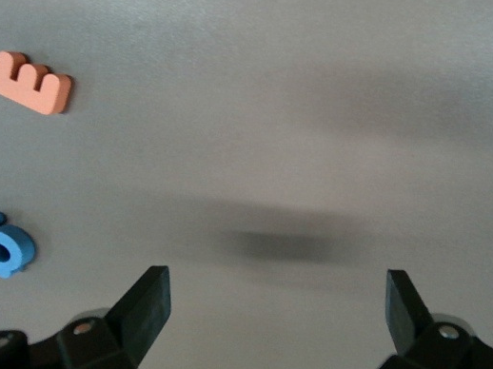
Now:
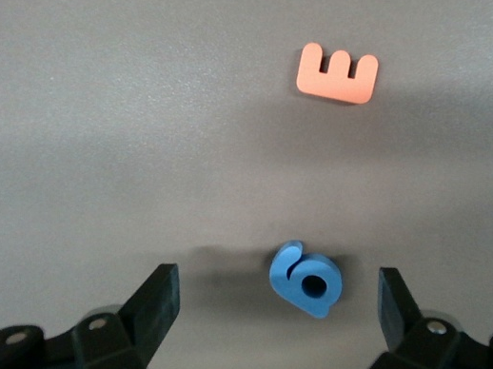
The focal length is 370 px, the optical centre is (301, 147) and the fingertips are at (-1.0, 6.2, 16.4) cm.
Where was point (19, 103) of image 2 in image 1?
out of view
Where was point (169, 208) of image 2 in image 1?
out of view
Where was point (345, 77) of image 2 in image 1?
[31, 89]
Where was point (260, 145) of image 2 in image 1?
out of view
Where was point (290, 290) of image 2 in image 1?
out of view
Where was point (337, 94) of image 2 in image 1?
[24, 101]
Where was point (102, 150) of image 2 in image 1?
out of view
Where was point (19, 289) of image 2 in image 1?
out of view
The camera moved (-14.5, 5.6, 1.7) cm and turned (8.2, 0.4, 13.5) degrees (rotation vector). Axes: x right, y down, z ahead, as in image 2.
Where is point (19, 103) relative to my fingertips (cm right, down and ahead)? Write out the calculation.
Same point in image 1: out of view, so can't triangulate
Depth by eye ≈ 16.4 cm
Right of the camera ≈ -12.7 cm
Down from the camera ≈ -2.0 cm
Offset = (right, down, depth) - fingertips = (-12.7, -2.0, 16.4) - (-1.0, 6.2, 16.4) = (-11.7, -8.2, 0.0) cm
Is that point where the fingertips would close? no
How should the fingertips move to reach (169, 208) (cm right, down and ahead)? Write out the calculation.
Same point in image 1: out of view, so can't triangulate
Depth by eye ≈ 16.7 cm
Right of the camera = (x - centre x) · depth / focal length = (169 - 301) · 16.7 / 370 = -6.0 cm
Down from the camera = (y - centre y) · depth / focal length = (208 - 147) · 16.7 / 370 = 2.8 cm
Offset = (right, down, depth) - fingertips = (-6.0, 2.8, 16.7) - (-1.0, 6.2, 16.4) = (-5.0, -3.4, 0.3) cm
Is that point where the fingertips would close? no
